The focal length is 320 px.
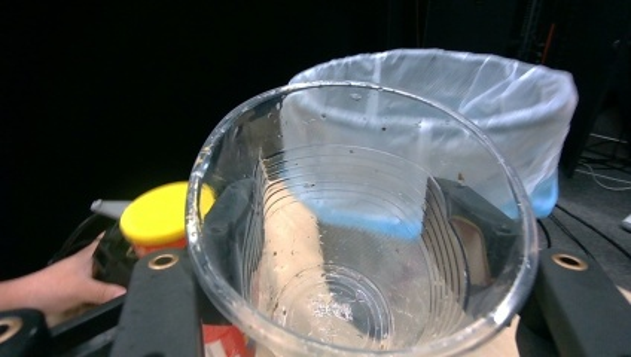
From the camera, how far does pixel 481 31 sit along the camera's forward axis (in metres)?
1.45

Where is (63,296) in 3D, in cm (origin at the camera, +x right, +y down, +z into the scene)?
(-28.2, 13.2, 36.0)

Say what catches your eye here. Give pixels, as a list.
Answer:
- clear plastic cup [357,223]

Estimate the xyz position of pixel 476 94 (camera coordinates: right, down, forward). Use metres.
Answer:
(0.180, -0.094, 0.354)

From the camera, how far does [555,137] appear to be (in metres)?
0.23

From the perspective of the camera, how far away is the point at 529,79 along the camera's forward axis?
29.3 centimetres

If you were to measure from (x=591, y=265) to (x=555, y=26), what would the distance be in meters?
2.11

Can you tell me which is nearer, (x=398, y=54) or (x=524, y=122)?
(x=524, y=122)

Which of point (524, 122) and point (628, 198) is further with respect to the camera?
point (628, 198)

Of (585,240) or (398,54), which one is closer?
(398,54)

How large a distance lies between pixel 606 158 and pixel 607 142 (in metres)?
0.12

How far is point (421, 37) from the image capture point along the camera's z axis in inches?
57.20

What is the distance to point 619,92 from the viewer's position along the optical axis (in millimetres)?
1751

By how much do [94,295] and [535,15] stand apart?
215.6 cm

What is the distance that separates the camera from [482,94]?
34.3 cm

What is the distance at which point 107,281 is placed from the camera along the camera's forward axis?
361 mm

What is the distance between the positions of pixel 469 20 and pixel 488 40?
5.41 inches

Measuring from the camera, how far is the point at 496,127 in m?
0.20
